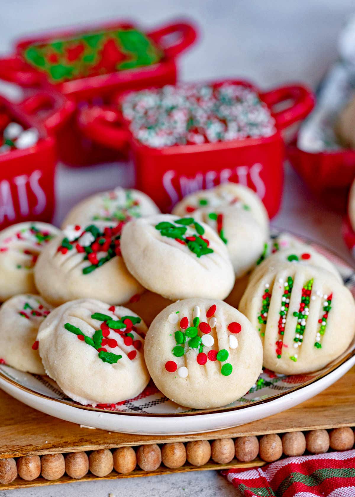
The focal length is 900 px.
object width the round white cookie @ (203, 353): 46 mm
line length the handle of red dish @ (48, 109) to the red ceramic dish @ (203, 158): 96 mm
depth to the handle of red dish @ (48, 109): 487 mm
